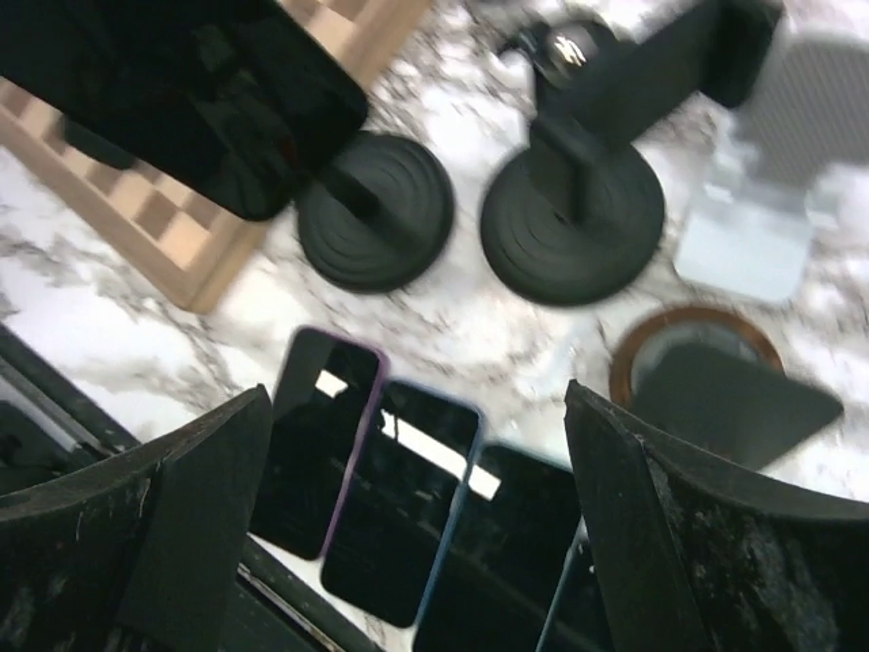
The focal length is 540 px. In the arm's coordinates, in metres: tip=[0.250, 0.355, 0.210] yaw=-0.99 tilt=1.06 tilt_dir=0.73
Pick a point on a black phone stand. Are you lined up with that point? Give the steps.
Black phone stand: pixel (378, 213)
Spot straight below the gripper: (505, 410)
Offset right in the image ≈ -0.078 m
Offset up in the image ≈ 0.129 m
Image right, in the arm's axes = (cos(yaw), sin(yaw)) = (cos(-0.99), sin(-0.99)) = (0.549, -0.836)
Image up, in the arm's axes = (-sin(yaw), cos(yaw)) = (0.836, 0.549)
Move = offset right * image right + offset up * image up = -0.078 * (0.549, -0.836) + 0.129 * (0.836, 0.549) = (0.065, 0.136) m
Goal = tip + move = (0.250, 0.355) + (0.065, 0.136) = (0.315, 0.491) m
Length of the move = sqrt(0.065^2 + 0.136^2) = 0.151 m
Lined up (within 0.02 m)? 0.151 >= 0.02, so no
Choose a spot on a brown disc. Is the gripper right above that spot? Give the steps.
Brown disc: pixel (701, 318)
Spot straight below the gripper: (505, 410)
Offset right in the image ≈ 0.115 m
Offset up in the image ≈ 0.050 m
Image right, in the arm's axes = (cos(yaw), sin(yaw)) = (cos(-0.99), sin(-0.99)) = (0.549, -0.836)
Image up, in the arm's axes = (-sin(yaw), cos(yaw)) = (0.836, 0.549)
Move = offset right * image right + offset up * image up = 0.115 * (0.549, -0.836) + 0.050 * (0.836, 0.549) = (0.105, -0.069) m
Goal = tip + move = (0.250, 0.355) + (0.105, -0.069) = (0.355, 0.286) m
Length of the move = sqrt(0.105^2 + (-0.069)^2) = 0.126 m
Lined up (within 0.02 m)? 0.126 >= 0.02, so no
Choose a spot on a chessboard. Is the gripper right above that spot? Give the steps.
Chessboard: pixel (188, 245)
Spot straight below the gripper: (505, 410)
Offset right in the image ≈ -0.217 m
Offset up in the image ≈ 0.117 m
Image right, in the arm's axes = (cos(yaw), sin(yaw)) = (cos(-0.99), sin(-0.99)) = (0.549, -0.836)
Image up, in the arm's axes = (-sin(yaw), cos(yaw)) = (0.836, 0.549)
Move = offset right * image right + offset up * image up = -0.217 * (0.549, -0.836) + 0.117 * (0.836, 0.549) = (-0.021, 0.246) m
Goal = tip + move = (0.250, 0.355) + (-0.021, 0.246) = (0.229, 0.601) m
Length of the move = sqrt((-0.021)^2 + 0.246^2) = 0.247 m
Lined up (within 0.02 m)? 0.247 >= 0.02, so no
